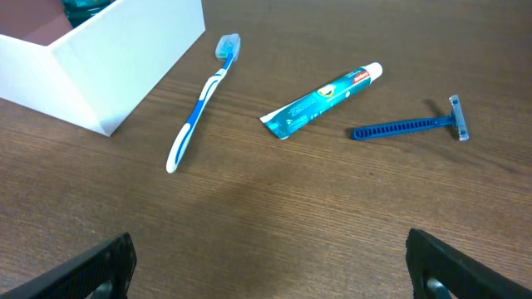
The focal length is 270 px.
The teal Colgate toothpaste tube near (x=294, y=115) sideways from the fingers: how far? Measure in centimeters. right 2.8 cm
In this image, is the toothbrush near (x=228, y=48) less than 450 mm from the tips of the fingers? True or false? true
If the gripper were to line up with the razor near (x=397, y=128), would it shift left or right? right
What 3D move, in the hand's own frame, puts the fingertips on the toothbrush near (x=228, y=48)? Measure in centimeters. left 4.3 cm, up 4.7 cm, forward 26.0 cm
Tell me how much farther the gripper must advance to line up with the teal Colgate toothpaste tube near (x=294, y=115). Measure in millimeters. approximately 173 mm
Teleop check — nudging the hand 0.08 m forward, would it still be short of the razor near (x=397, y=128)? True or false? true
